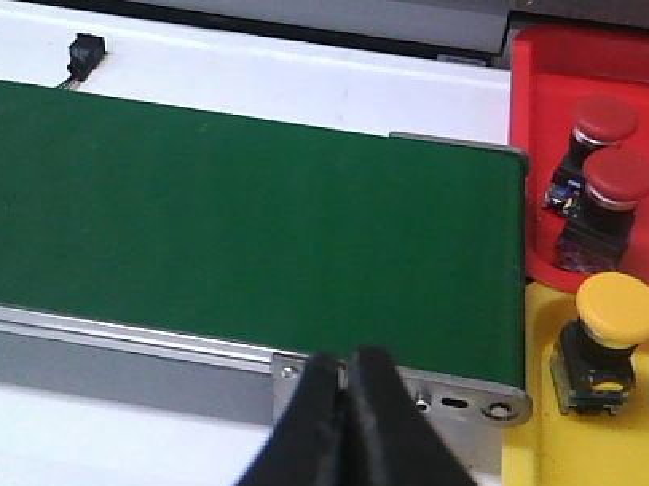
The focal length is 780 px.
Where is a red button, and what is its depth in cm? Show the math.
Location: (600, 117)
Opposite edges: (573, 118), (637, 118)
Apparent span = 637 - 573 = 64 px
Physical span ≈ 3.5 cm
Distance from the camera = focal length * physical span / apparent span = 780 * 3.5 / 64 = 42.7 cm
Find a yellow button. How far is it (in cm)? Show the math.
Location: (619, 308)
Opposite edges: (602, 273), (636, 343)
Apparent span = sqrt((636 - 602)^2 + (343 - 273)^2) = 78 px
Physical span ≈ 3.5 cm
Distance from the camera = focal length * physical span / apparent span = 780 * 3.5 / 78 = 35.0 cm
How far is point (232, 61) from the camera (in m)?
0.599
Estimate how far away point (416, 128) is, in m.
0.554
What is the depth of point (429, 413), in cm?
34.6
